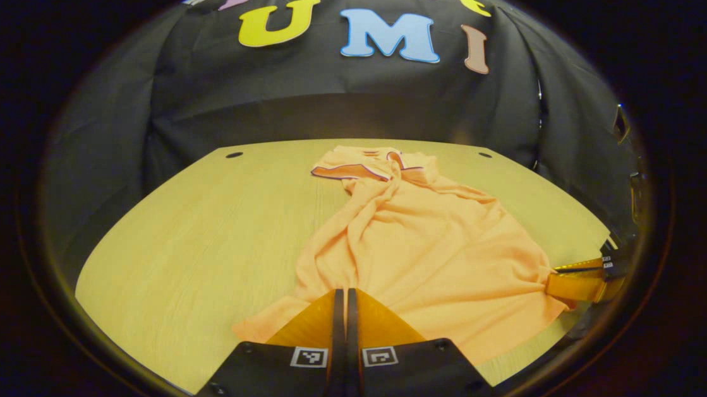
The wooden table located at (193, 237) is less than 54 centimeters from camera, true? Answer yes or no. Yes.
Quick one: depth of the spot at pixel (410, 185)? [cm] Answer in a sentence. Relative to the camera, the spot at pixel (410, 185) sits at a depth of 36.2 centimeters.
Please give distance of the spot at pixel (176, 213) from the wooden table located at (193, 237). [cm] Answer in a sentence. The straight-line distance between the spot at pixel (176, 213) and the wooden table located at (193, 237) is 11.4 centimeters.
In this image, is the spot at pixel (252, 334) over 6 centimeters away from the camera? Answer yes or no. Yes.
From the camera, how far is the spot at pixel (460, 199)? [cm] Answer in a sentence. The camera is separated from the spot at pixel (460, 199) by 31.7 centimeters.
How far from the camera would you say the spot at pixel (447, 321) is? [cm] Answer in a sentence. The camera sees the spot at pixel (447, 321) at a depth of 13.2 centimeters.
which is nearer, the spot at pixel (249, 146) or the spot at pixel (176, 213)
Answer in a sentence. Comparing how far the spot at pixel (249, 146) and the spot at pixel (176, 213) are from the camera, the nearer is the spot at pixel (176, 213).
